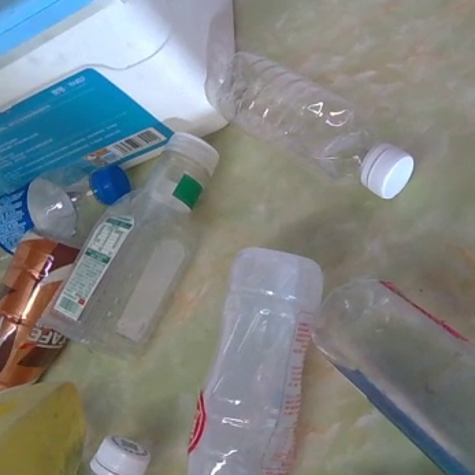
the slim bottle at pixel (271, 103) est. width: 5 cm
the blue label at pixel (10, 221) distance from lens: 43 cm
